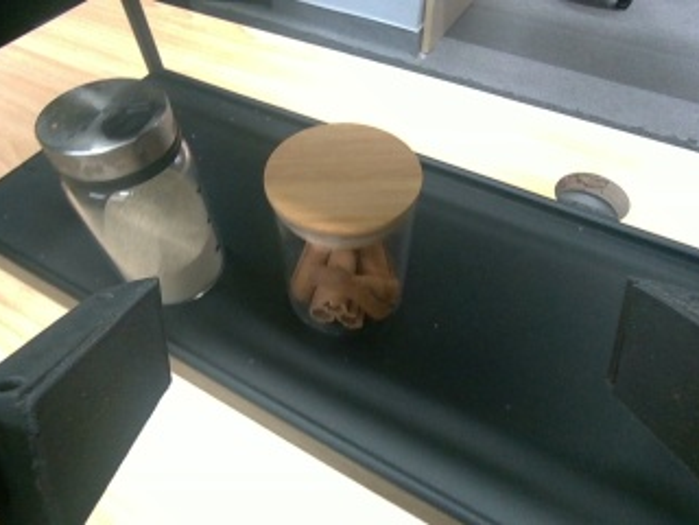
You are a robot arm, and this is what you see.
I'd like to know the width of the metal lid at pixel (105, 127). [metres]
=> Approximately 0.051 metres.
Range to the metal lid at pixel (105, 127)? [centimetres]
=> 18.4 centimetres from the camera.
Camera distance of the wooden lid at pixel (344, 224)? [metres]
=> I'd say 0.180 metres.
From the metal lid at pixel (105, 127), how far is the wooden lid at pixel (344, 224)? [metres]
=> About 0.100 metres, straight-line.
